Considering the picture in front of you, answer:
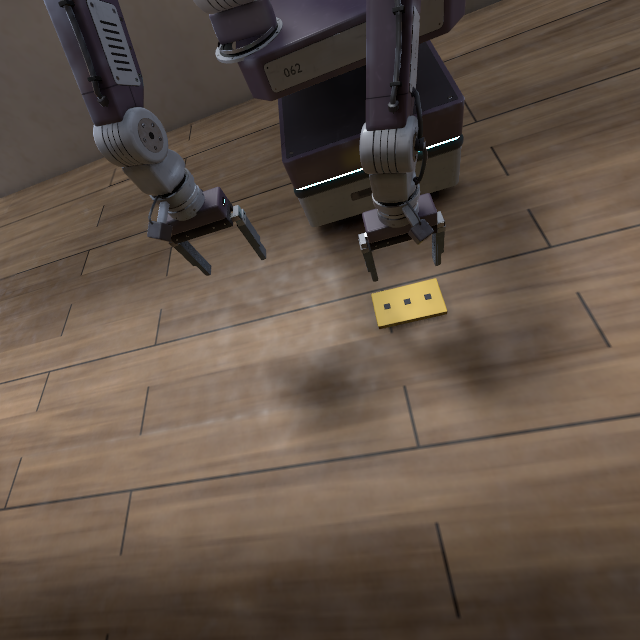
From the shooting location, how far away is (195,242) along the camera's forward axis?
1.081 metres

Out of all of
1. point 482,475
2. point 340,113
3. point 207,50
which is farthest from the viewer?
point 207,50

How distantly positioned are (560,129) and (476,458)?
2.817ft

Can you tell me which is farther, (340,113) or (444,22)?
(340,113)

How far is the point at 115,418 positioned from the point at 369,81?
2.971ft

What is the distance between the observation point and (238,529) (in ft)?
2.106

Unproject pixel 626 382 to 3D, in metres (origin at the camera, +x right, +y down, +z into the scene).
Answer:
(0.523, 0.107, 0.571)

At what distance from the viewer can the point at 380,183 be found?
0.453 meters

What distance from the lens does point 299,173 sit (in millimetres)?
761

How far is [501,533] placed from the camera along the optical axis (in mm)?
527

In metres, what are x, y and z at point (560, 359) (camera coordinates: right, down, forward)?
(0.443, 0.073, 0.617)

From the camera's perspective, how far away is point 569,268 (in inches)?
27.17

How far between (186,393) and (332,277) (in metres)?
0.462

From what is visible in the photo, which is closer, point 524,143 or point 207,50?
point 524,143

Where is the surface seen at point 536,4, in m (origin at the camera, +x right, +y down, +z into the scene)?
(0.739, -1.077, 1.142)

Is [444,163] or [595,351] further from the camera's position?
[444,163]

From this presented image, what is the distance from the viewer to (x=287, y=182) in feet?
3.565

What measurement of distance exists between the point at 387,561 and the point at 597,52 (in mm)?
1403

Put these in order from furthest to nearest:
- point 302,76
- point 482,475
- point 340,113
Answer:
point 340,113
point 302,76
point 482,475

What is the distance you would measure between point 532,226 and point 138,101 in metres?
0.788

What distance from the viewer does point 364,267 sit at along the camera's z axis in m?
0.841

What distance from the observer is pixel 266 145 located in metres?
1.220

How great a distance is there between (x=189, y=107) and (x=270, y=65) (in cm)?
100.8
